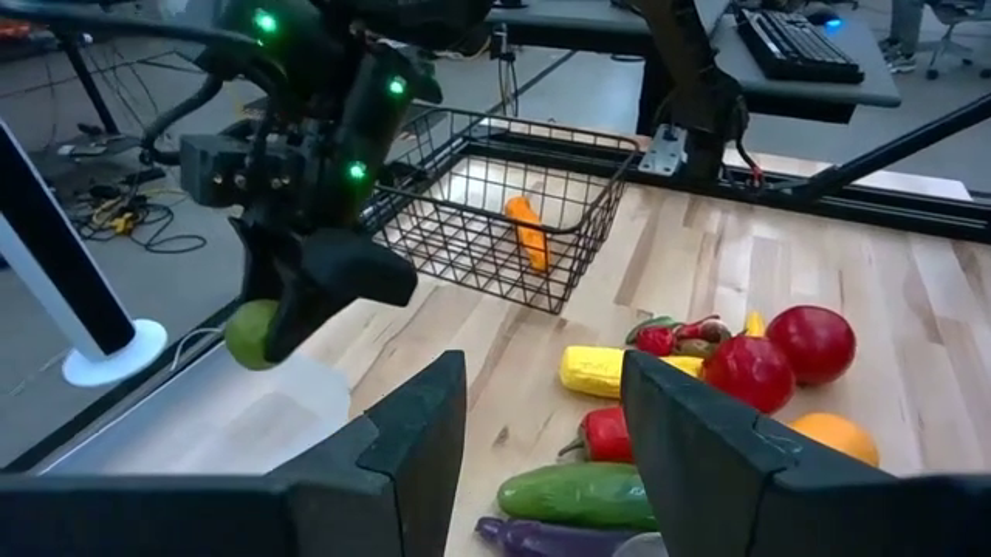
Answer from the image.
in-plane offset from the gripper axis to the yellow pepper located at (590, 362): 7 centimeters right, 15 centimeters down
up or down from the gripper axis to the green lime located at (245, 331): down
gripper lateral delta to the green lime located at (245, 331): 18 centimeters left
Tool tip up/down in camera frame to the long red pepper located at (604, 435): down
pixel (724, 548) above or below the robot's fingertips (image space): below
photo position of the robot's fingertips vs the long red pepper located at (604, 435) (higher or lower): higher
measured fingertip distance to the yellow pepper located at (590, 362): 32 centimeters
